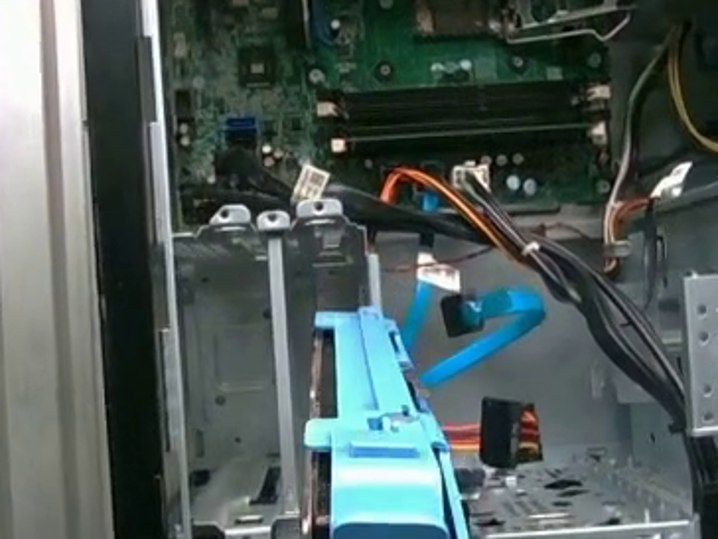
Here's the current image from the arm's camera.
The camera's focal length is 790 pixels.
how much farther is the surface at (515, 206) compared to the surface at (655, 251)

about 6.6 centimetres

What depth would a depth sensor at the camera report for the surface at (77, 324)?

about 44.8 centimetres

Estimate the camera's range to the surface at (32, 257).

about 44.9 centimetres

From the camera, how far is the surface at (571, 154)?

about 44.8 centimetres

